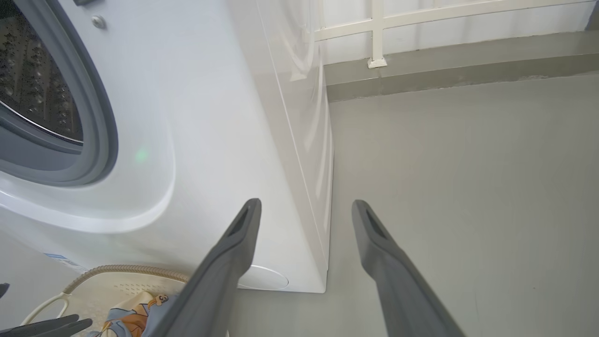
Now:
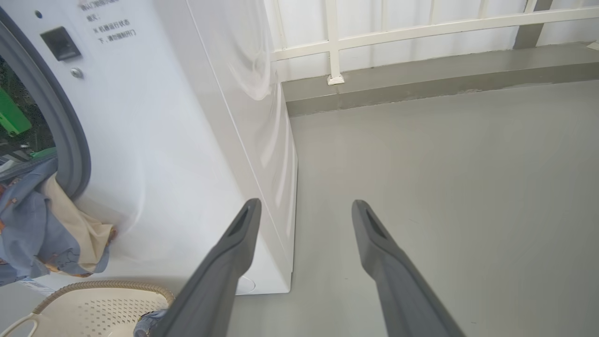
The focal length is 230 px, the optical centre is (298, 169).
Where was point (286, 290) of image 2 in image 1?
[322, 290]
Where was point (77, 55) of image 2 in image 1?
[100, 0]
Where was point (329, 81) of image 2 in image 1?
[370, 64]
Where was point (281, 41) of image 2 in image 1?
[319, 20]
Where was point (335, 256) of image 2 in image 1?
hidden
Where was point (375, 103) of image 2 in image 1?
[420, 89]
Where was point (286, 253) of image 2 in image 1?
[324, 250]
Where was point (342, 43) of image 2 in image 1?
[387, 21]
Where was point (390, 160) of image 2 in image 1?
[440, 152]
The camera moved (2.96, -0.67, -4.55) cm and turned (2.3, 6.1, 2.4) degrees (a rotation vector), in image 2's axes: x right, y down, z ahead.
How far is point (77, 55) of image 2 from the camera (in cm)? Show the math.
In image 1: (100, 0)
Lens distortion: too large to triangulate
Depth by eye ≈ 16.4 cm
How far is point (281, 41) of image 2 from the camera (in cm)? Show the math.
In image 1: (319, 20)
Lens distortion: small
With the camera's turn undone = (319, 20) rotated by (-2.3, -6.1, -2.4) degrees = (288, 33)
Shift in y = 33 - 41 = -8 px, too small to triangulate
Depth by eye ≈ 83.0 cm
